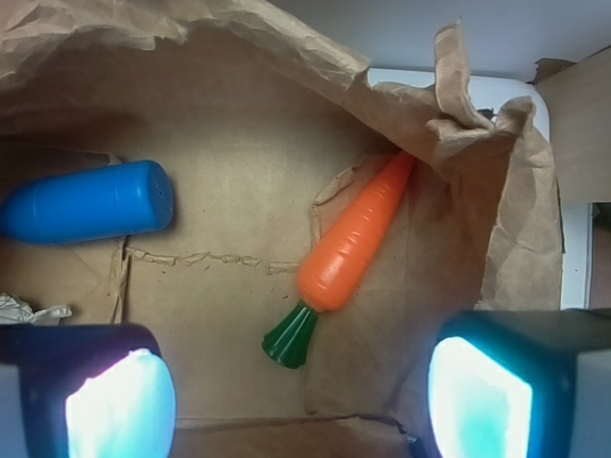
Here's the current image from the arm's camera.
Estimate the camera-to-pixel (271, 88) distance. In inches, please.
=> 6.6
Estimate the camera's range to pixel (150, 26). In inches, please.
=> 3.8
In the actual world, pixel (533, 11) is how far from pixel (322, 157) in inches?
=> 4.6
